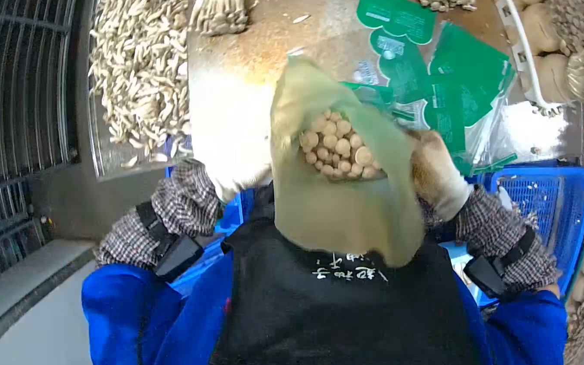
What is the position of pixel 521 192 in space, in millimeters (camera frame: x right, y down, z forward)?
(901, 49, 758)

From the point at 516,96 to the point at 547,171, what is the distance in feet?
1.554

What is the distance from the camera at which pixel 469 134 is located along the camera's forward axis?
560 millimetres

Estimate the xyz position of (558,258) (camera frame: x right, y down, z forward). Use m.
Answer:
(1.138, 0.351, 0.665)

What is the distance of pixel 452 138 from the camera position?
0.570 meters

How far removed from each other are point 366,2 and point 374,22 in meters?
0.057

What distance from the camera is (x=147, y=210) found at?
12.41 inches

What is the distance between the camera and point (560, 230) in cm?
65.8

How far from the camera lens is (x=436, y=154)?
0.312 meters

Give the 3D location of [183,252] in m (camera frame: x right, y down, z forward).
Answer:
(-0.137, 0.088, 0.306)

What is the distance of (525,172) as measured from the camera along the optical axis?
71.4 cm

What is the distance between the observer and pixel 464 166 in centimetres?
58.3

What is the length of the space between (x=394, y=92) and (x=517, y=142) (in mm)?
410

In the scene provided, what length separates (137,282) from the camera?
25.0 cm

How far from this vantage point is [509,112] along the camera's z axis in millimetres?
521
